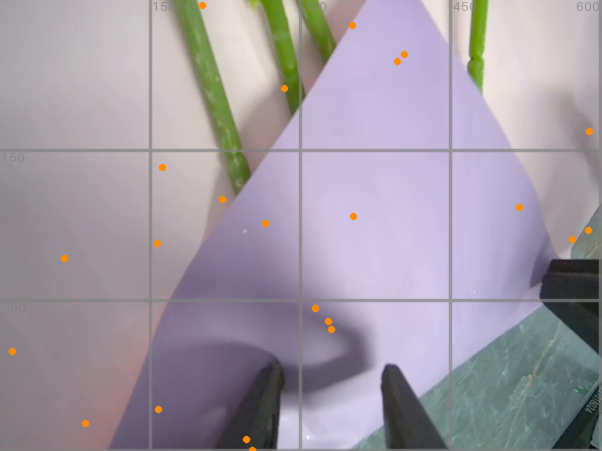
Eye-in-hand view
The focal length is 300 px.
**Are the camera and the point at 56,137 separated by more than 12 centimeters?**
no

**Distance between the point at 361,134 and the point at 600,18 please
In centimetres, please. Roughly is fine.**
About 18 centimeters apart.

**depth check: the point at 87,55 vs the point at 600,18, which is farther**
That's the point at 600,18.

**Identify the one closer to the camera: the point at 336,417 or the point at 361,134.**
The point at 361,134, I think.

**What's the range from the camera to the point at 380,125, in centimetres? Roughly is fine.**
Somewhere near 9 centimeters.

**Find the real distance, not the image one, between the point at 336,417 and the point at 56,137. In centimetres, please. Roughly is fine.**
Looks like 11 centimeters.

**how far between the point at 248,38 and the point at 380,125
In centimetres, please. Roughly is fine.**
Close to 4 centimeters.

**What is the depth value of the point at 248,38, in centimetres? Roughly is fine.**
The point at 248,38 sits about 8 centimeters away.

